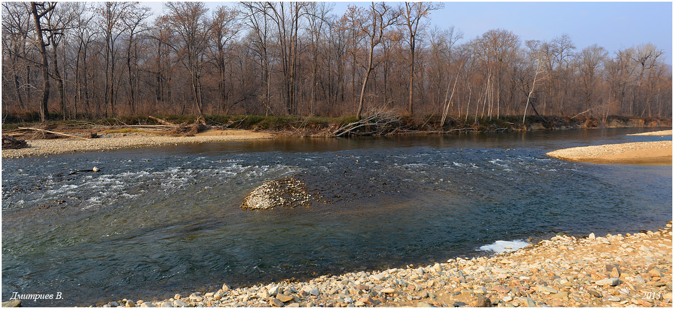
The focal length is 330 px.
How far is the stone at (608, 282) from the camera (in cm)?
417.6
